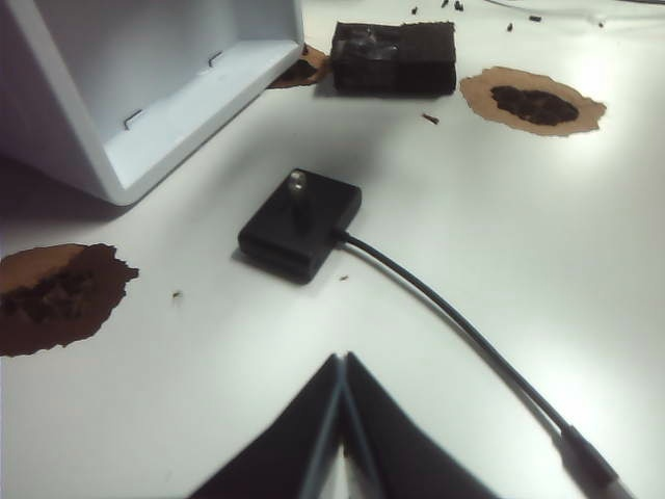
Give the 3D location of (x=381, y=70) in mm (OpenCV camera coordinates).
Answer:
(34, -152, 396)

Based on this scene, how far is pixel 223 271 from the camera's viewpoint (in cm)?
29.8

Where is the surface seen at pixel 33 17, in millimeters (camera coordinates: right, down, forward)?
(-153, -116, 234)

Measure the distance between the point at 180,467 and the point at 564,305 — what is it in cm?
22.5

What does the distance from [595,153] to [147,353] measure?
341 millimetres

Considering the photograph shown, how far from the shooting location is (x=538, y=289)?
0.284m

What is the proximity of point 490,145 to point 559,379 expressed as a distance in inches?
7.45

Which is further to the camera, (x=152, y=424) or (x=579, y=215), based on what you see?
(x=579, y=215)

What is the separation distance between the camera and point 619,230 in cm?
31.0

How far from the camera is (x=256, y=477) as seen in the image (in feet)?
0.207

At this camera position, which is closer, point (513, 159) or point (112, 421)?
point (112, 421)

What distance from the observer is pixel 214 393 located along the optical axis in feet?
0.818

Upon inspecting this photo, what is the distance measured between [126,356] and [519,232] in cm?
25.3

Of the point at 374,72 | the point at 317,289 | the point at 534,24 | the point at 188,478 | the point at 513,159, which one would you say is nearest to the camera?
the point at 188,478

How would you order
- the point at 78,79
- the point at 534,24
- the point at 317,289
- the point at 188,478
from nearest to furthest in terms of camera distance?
the point at 188,478 → the point at 317,289 → the point at 78,79 → the point at 534,24

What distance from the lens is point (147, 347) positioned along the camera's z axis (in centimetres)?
27.0

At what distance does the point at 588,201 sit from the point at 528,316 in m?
0.110

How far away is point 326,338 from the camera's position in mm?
264

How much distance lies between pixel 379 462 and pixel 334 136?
329 mm

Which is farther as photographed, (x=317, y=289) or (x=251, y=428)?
(x=317, y=289)

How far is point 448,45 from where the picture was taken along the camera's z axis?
401mm

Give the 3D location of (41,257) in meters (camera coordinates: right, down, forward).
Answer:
(-0.202, 0.004, 0.319)

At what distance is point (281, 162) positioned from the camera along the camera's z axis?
35.8 cm
